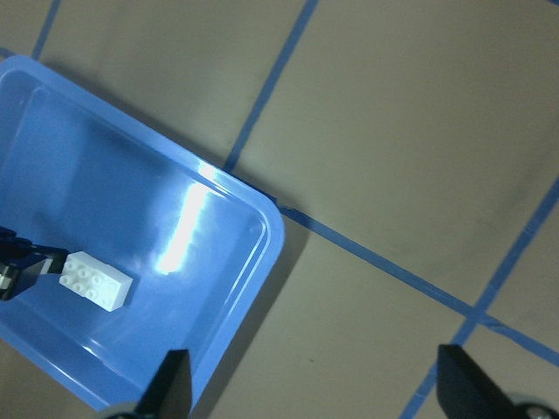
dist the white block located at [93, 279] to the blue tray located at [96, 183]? Approximately 9.4 cm.
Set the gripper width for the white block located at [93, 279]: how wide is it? Approximately 3.6 cm.
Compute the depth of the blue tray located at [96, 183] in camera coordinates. Approximately 40.4 cm.
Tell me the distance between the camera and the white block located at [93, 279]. Approximately 38.8 cm.
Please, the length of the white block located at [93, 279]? Approximately 6.6 cm.
